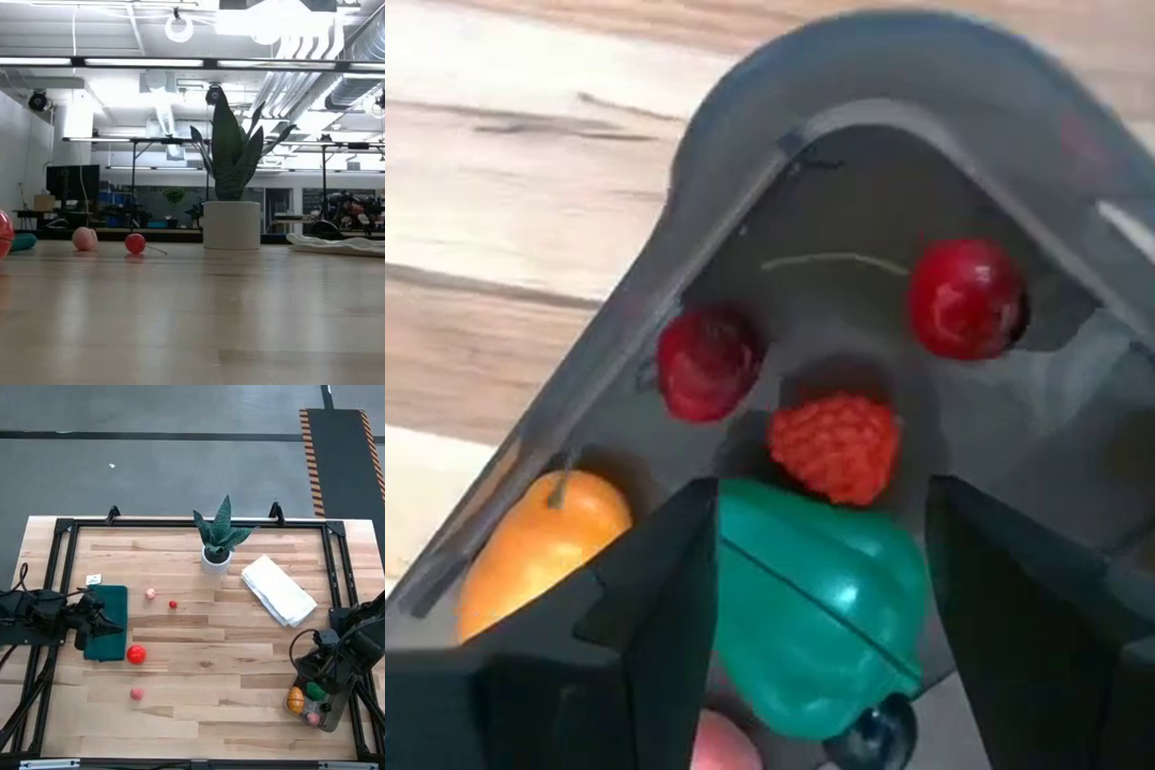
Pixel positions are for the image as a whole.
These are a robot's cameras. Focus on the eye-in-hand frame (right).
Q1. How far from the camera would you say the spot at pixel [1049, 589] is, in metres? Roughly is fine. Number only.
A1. 0.07

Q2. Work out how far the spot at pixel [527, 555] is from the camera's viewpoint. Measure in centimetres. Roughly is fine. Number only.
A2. 15

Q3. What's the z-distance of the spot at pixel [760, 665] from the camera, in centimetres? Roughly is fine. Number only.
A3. 13

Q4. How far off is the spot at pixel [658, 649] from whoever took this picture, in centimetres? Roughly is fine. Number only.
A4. 7

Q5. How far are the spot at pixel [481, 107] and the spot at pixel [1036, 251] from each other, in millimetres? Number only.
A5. 118

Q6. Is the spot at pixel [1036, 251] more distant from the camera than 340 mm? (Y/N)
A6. N

